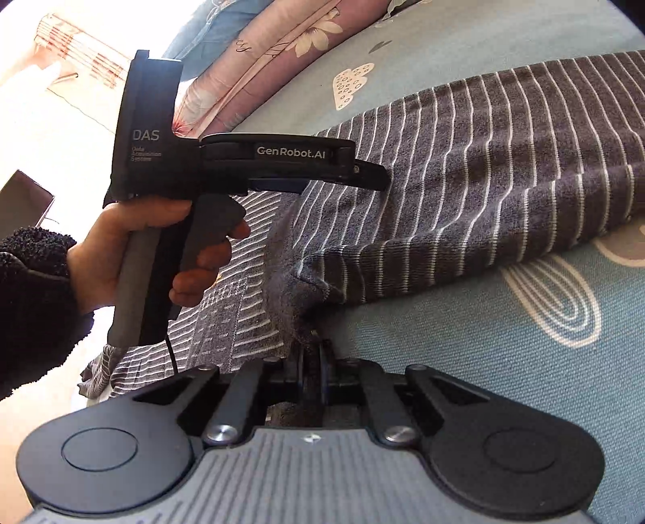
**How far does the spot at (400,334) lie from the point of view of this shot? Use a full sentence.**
By my estimate, the spot at (400,334) is 14.7 cm from the camera.

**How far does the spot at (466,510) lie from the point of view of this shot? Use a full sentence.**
By my estimate, the spot at (466,510) is 3.5 cm from the camera.

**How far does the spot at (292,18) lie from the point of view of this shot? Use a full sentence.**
By my estimate, the spot at (292,18) is 50.9 cm from the camera.

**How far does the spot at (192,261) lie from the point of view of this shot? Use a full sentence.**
By my estimate, the spot at (192,261) is 17.3 cm from the camera.

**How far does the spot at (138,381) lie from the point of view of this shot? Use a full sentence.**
By my estimate, the spot at (138,381) is 38.8 cm from the camera.

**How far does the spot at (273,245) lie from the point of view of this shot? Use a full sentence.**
By my estimate, the spot at (273,245) is 26.6 cm from the camera.

